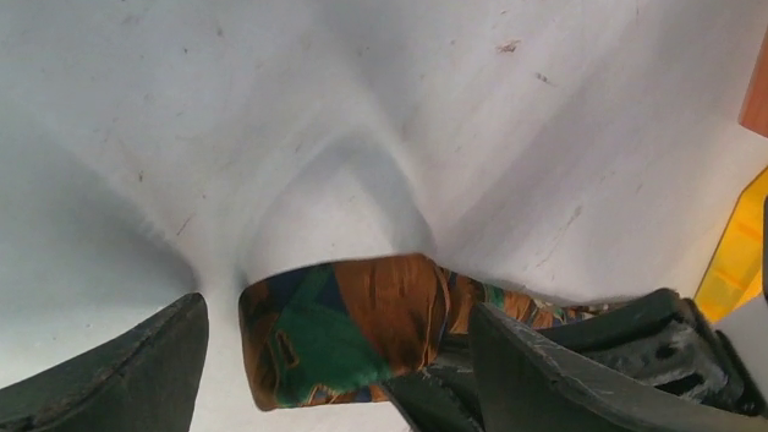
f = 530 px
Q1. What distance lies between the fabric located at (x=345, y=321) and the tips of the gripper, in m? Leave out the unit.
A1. 0.005

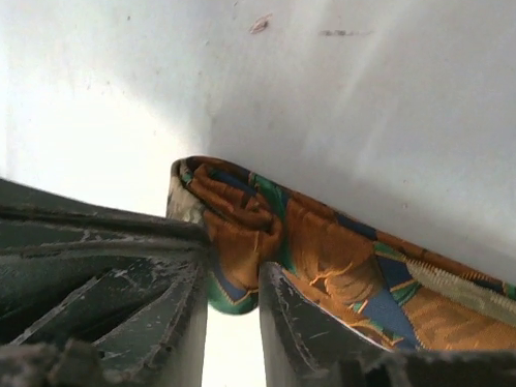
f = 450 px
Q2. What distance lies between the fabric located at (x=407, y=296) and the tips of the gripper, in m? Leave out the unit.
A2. 0.057

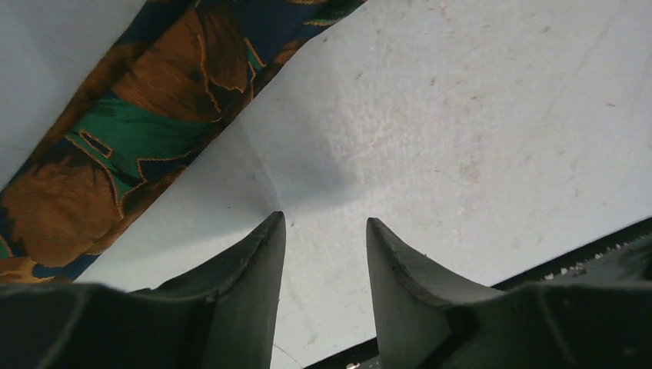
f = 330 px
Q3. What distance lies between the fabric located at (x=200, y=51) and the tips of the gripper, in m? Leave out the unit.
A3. 0.085

